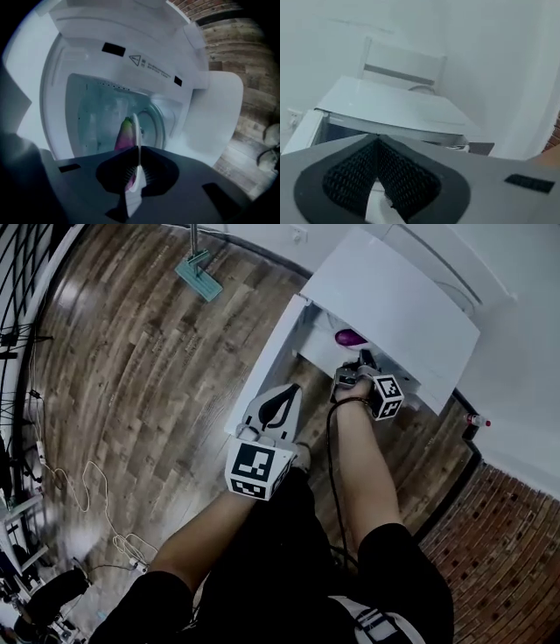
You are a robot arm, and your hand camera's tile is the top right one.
How far from the camera would you say the point at <474, 92> is? (Unit: centimetres) Round it. Just the number.
77
How far from the camera would you say the microwave seen at <393, 107> is? (Unit: centimetres) Round it. Just the number.
39
How far from the camera would you say the point at <282, 111> is? (Unit: centimetres) Round it. Just the number.
51
